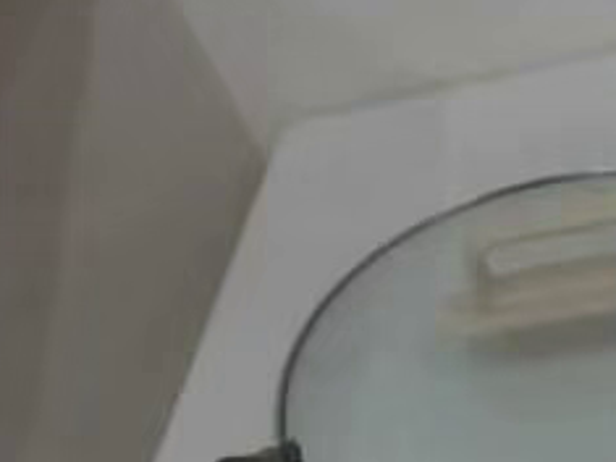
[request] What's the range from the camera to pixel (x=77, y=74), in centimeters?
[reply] Depth: 71.1 cm.
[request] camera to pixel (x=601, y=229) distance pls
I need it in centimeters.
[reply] Looks like 35.7 cm.
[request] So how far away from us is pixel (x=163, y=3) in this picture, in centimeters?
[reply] Its depth is about 66.8 cm.
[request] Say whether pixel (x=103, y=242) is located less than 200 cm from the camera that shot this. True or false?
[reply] True.
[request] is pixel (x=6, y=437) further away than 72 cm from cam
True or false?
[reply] True.
